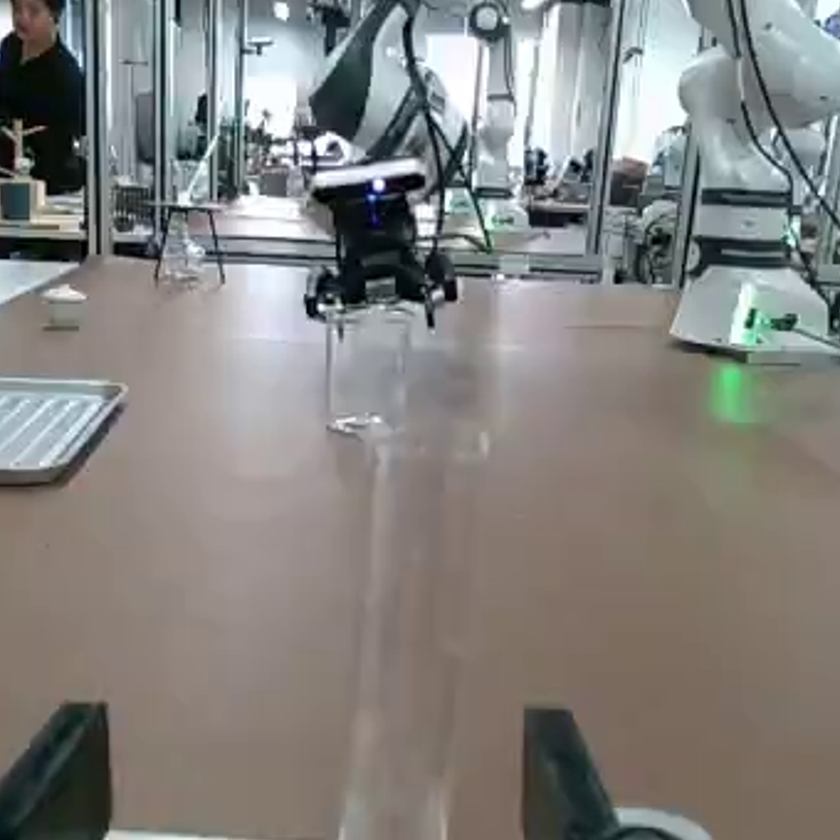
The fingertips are 127 mm off the table.
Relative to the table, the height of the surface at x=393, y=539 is 164 mm.
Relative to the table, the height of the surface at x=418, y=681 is 140 mm.
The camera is 218 mm above the table.
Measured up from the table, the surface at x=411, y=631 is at 149 mm.
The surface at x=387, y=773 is 122 mm above the table.
